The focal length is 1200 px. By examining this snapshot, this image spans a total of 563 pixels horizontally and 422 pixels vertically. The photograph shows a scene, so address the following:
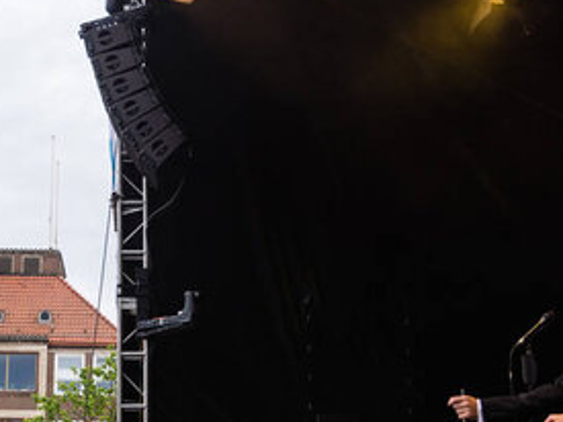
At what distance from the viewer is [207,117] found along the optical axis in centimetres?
1283

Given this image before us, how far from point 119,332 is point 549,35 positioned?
18.0 ft

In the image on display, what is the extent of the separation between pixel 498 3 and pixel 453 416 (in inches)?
170

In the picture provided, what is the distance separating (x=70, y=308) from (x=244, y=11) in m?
52.9

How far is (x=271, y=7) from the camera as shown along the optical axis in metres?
12.9

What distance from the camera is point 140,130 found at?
12226 mm

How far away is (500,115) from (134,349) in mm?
4653

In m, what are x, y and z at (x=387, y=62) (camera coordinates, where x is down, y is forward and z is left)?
(-1.58, 12.98, -1.12)

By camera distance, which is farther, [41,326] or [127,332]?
[41,326]

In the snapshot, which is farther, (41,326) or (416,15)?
(41,326)

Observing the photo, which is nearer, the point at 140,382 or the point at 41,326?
the point at 140,382

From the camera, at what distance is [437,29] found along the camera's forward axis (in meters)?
13.0

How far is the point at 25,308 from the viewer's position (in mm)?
63758

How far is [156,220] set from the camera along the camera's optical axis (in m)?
12.7

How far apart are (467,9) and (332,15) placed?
1.41m

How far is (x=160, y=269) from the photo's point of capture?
12.6 meters

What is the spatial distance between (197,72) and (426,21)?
8.16 feet

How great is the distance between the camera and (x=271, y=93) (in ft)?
42.4

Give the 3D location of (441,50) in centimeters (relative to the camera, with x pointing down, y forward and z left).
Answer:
(-170, 1300, -168)

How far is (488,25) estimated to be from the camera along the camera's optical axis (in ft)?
41.6

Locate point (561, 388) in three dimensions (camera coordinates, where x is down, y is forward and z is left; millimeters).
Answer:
(760, 5239, -1196)
